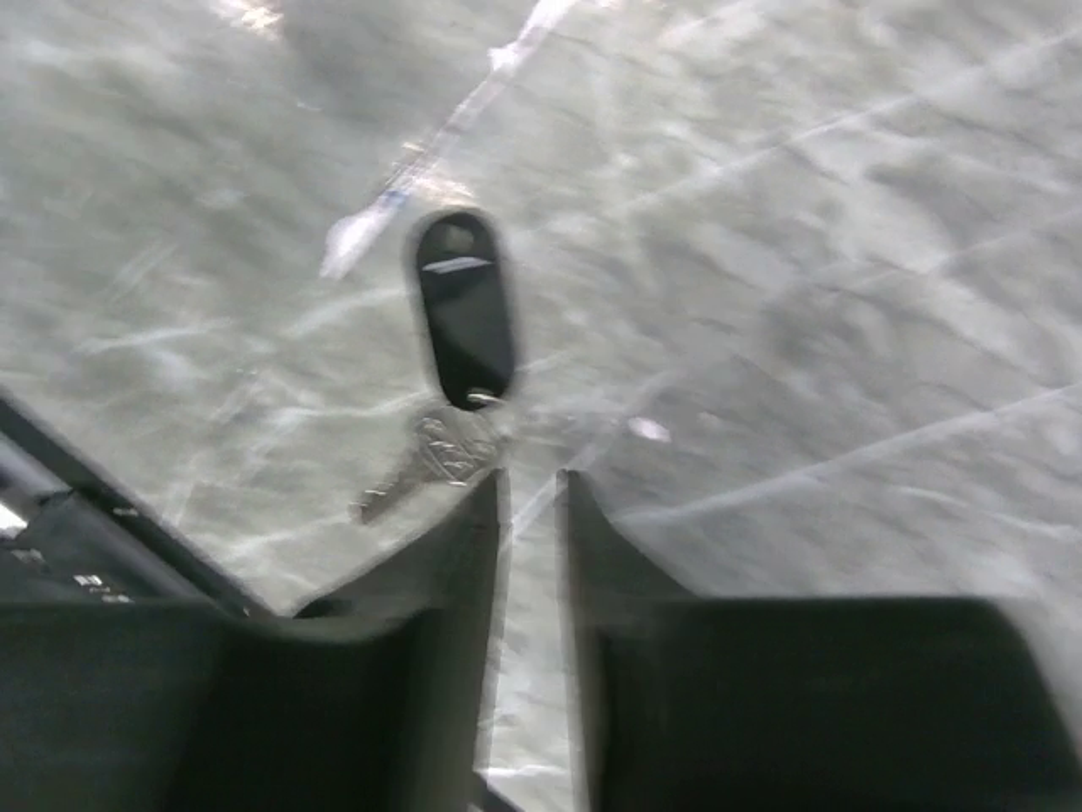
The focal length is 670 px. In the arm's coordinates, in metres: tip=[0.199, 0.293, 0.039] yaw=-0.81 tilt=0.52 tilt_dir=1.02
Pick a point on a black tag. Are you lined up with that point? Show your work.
Black tag: pixel (457, 263)
Spot straight below the gripper: (550, 433)
Error right in the picture ≈ -0.022 m
Error up in the picture ≈ 0.044 m
Picture right, in the arm's axes = (cos(yaw), sin(yaw)) = (cos(-0.81), sin(-0.81)) = (0.689, -0.724)
Picture up, in the arm's axes = (-sin(yaw), cos(yaw)) = (0.724, 0.689)
Move = error right × picture right + error up × picture up = -0.022 × (0.689, -0.724) + 0.044 × (0.724, 0.689) = (0.017, 0.046) m
Target = tip + move = (0.199, 0.293) + (0.017, 0.046) = (0.216, 0.339) m
Length of the move = √(0.017² + 0.046²) = 0.049 m
Lined up (within 0.02 m)? 0.049 ≥ 0.02, so no
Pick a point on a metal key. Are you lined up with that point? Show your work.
Metal key: pixel (457, 444)
Spot straight below the gripper: (550, 433)
Error right in the picture ≈ -0.025 m
Error up in the picture ≈ -0.005 m
Picture right, in the arm's axes = (cos(yaw), sin(yaw)) = (cos(-0.81), sin(-0.81)) = (0.689, -0.724)
Picture up, in the arm's axes = (-sin(yaw), cos(yaw)) = (0.724, 0.689)
Move = error right × picture right + error up × picture up = -0.025 × (0.689, -0.724) + (-0.005) × (0.724, 0.689) = (-0.021, 0.015) m
Target = tip + move = (0.199, 0.293) + (-0.021, 0.015) = (0.178, 0.308) m
Length of the move = √((-0.021)² + 0.015²) = 0.026 m
Lined up (within 0.02 m)? 0.026 ≥ 0.02, so no
